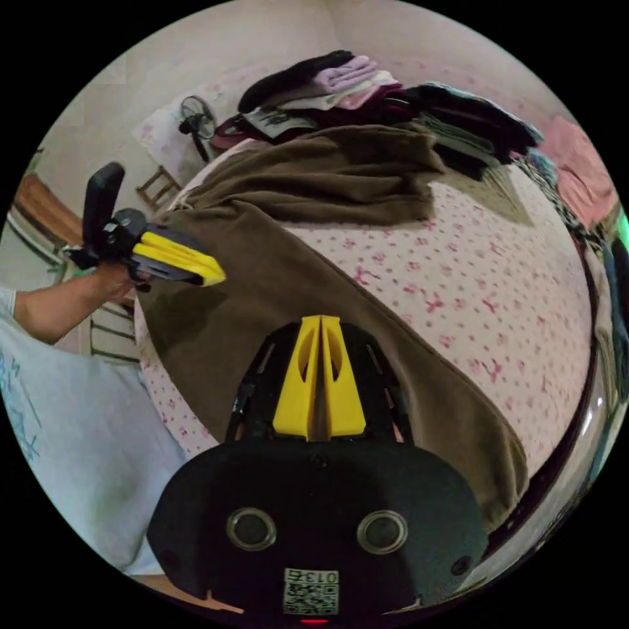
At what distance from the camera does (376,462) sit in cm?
4.3

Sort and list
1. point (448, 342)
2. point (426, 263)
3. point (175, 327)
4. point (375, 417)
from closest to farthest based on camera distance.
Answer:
point (375, 417), point (448, 342), point (426, 263), point (175, 327)

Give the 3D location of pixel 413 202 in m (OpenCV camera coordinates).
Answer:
(0.142, -0.171, 0.215)

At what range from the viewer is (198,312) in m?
0.25

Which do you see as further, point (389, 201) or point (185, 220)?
point (185, 220)

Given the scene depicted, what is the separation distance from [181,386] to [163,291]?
183 mm

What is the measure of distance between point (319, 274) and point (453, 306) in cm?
17.3

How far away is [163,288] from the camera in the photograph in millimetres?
278

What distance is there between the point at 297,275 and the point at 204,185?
41.9 centimetres

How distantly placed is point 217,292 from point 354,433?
262mm

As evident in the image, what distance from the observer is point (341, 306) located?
209 millimetres

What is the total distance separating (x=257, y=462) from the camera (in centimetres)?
4.3

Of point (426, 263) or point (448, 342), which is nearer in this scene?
point (448, 342)

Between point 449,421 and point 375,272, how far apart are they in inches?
7.68

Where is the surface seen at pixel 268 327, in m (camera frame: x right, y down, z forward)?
(-0.057, 0.011, 0.218)

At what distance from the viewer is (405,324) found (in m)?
0.19

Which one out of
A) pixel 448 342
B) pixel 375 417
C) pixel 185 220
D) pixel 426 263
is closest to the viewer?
pixel 375 417

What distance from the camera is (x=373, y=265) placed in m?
0.23

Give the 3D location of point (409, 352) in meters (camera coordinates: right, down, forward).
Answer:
(0.099, 0.036, 0.178)

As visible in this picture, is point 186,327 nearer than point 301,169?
Yes

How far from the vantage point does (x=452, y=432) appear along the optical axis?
0.14 metres

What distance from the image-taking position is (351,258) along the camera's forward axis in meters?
0.23

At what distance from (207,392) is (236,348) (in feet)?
0.26
